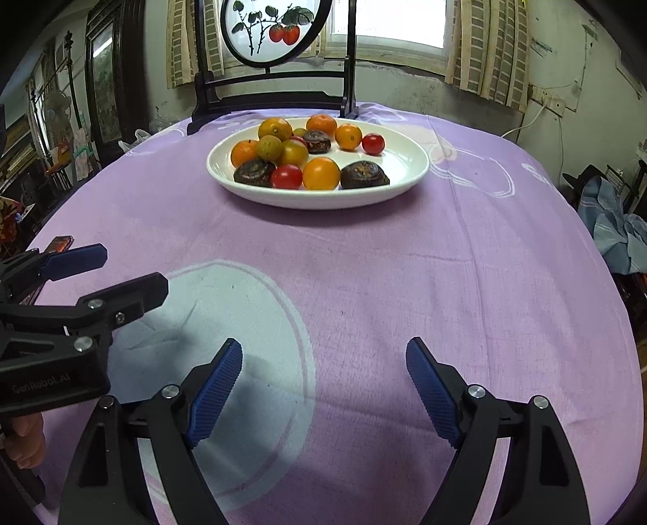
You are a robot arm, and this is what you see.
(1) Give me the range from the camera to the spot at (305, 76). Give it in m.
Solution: 0.367 m
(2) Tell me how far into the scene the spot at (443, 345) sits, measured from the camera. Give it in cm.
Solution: 13.8 cm
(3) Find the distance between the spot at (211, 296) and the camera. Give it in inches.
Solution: 6.3 in
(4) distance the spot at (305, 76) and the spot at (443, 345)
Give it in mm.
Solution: 498 mm
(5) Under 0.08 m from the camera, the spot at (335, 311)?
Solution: no
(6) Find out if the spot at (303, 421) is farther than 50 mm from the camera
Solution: yes
